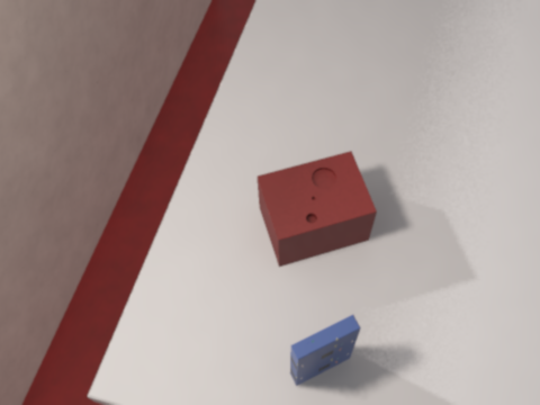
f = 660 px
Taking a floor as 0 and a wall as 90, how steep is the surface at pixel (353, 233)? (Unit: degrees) 90
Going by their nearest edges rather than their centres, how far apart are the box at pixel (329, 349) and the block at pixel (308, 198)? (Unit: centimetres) 11
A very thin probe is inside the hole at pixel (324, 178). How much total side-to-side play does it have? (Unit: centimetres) 3
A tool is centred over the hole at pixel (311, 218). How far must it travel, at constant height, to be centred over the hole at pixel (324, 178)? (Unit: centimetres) 5
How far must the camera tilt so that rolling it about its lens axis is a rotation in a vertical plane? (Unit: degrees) 63
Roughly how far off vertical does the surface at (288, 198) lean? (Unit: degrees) 90
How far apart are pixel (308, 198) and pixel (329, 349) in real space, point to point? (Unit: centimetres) 17
